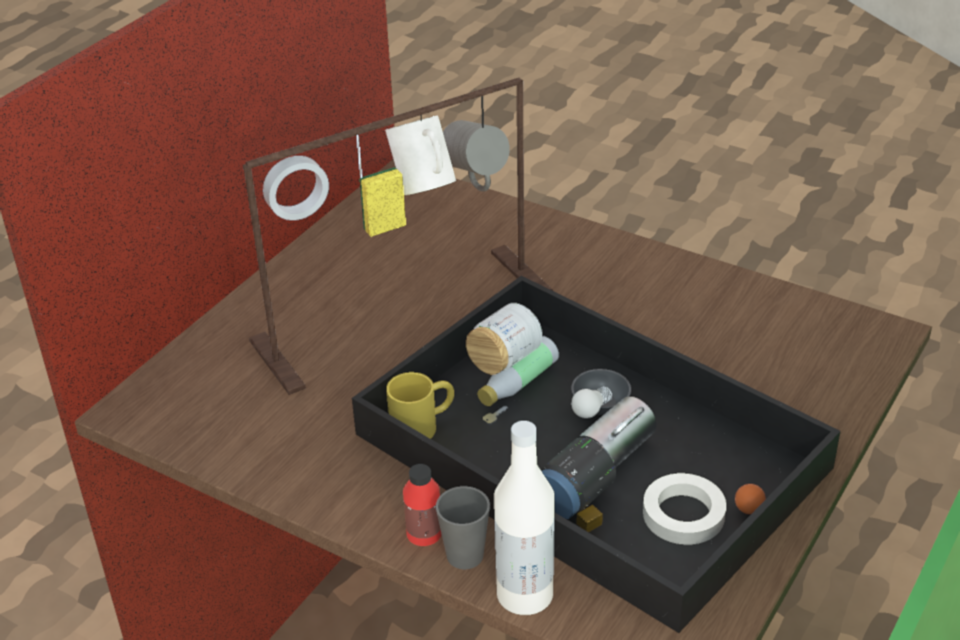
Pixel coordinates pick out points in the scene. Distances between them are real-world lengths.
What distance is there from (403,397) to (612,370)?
1.141ft

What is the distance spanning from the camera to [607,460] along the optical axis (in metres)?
1.972

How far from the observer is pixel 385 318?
7.755 ft

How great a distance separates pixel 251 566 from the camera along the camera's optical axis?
278.1cm

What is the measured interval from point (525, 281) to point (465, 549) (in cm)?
57.5

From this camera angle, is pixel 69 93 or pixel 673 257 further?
pixel 673 257

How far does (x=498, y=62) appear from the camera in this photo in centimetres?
493.1

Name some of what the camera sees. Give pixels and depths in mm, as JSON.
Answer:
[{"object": "ball", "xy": [749, 498], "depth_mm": 1956}, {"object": "jar", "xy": [504, 339], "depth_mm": 2116}]

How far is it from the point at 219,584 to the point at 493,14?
10.109ft

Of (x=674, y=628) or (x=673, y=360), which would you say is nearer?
(x=674, y=628)

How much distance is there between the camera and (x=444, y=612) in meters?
2.982

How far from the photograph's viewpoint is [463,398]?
219.3 centimetres

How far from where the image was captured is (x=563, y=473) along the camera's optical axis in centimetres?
193.9

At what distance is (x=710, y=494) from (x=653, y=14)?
3.518 meters

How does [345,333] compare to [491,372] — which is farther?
[345,333]

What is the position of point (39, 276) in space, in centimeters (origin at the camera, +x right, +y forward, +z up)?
(-63.8, 201.3, 6.3)

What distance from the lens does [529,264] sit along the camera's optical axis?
247.6 cm

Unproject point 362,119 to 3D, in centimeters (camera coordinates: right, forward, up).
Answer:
(-22.2, 262.5, 37.9)
